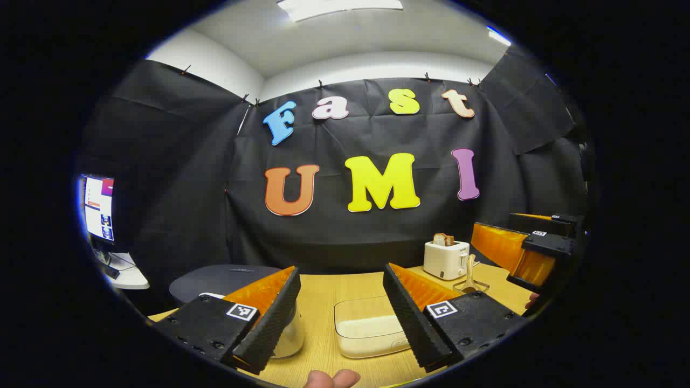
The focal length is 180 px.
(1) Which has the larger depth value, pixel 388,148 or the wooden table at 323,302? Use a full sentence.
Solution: Of pixel 388,148 and the wooden table at 323,302, the more distant from the viewpoint is pixel 388,148.
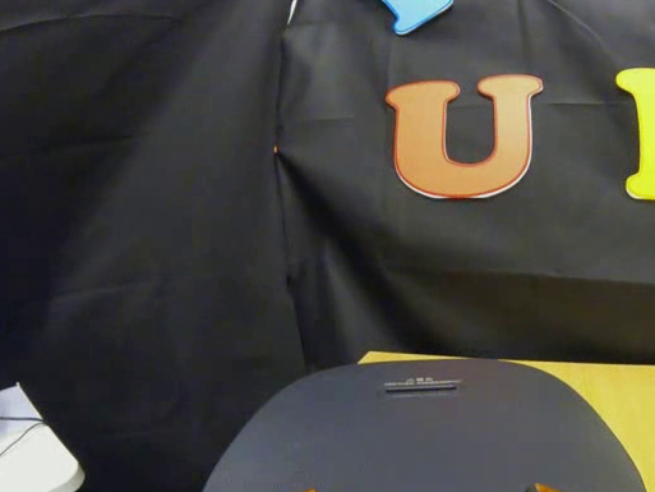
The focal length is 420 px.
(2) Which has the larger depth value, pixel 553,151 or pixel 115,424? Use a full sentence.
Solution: Of pixel 553,151 and pixel 115,424, the more distant from the viewpoint is pixel 115,424.
